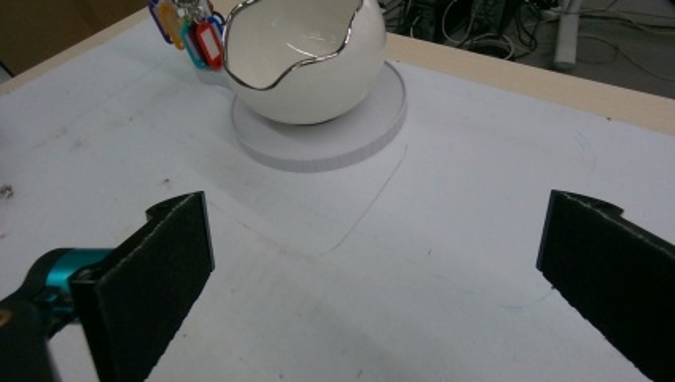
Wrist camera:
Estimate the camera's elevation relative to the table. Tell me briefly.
The camera is at 21.5 centimeters.

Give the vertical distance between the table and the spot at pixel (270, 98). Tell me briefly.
Its height is 6.4 centimeters.

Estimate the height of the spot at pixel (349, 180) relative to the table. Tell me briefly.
It's 0.0 centimeters up.

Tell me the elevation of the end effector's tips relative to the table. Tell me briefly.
I'd estimate 12.2 centimeters.

